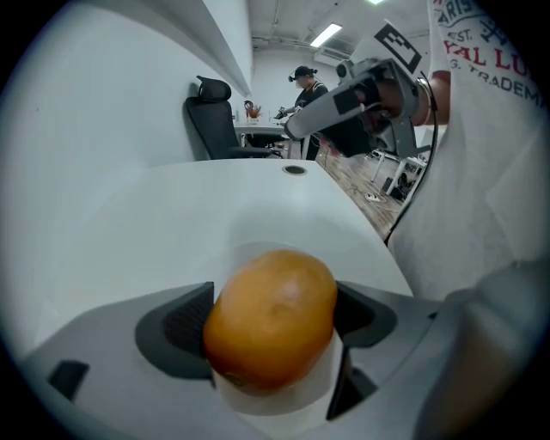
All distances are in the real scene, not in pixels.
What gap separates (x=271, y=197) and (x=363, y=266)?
6.96 inches

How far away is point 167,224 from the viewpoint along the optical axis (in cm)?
16.8

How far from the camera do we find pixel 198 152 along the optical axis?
2.403 feet

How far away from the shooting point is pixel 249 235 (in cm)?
16.6

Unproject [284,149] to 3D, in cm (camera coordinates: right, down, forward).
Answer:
(24.9, -176.9, 301.3)

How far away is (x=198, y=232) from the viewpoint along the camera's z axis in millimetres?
163

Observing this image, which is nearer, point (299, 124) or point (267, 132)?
point (299, 124)

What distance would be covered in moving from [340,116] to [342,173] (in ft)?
8.784

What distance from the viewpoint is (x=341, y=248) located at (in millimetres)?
156

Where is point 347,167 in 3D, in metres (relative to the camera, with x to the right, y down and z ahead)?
(1.659, -1.186, 2.588)

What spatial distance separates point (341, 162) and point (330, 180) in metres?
3.142

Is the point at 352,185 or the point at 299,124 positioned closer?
the point at 299,124

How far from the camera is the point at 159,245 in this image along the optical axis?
0.141 meters

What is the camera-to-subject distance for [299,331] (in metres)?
0.057

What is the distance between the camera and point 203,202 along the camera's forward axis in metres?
0.211

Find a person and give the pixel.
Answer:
(305, 81)

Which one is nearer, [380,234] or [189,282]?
[189,282]

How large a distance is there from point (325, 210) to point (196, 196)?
236 millimetres
